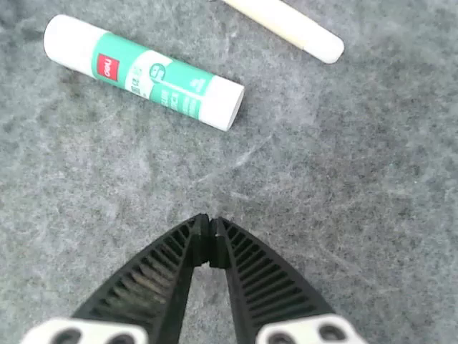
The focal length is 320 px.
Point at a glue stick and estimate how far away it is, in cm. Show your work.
Location: (84, 48)
Endpoints: (132, 92), (150, 50)
Apparent span = sqrt((150 - 132)**2 + (92 - 50)**2) = 46 px
Physical span ~ 1.8 cm
Depth = focal length * physical span / apparent span = 320 * 1.8 / 46 = 12.5 cm
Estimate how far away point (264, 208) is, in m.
0.140
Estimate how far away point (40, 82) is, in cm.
14.5
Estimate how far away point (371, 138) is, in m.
0.144
